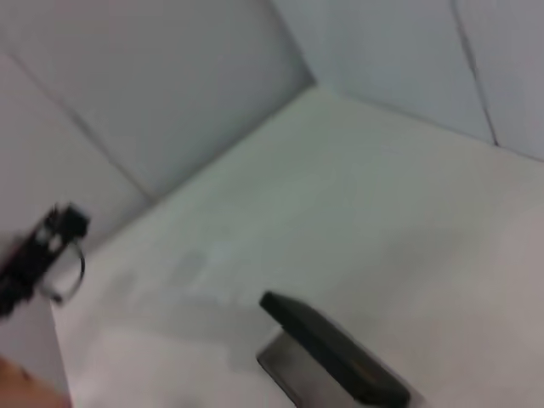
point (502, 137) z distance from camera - 60 centimeters
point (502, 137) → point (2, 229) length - 73 centimeters
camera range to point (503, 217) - 55 centimeters
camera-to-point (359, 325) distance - 53 centimeters
